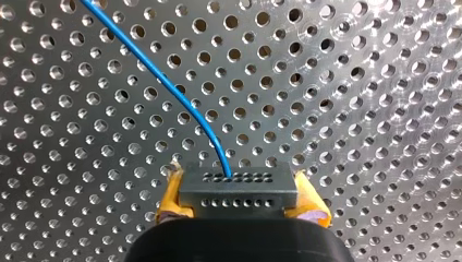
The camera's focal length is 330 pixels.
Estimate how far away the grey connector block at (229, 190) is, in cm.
11.5
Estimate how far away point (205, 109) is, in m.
0.23
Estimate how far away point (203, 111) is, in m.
0.23
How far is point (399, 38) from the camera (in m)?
0.21
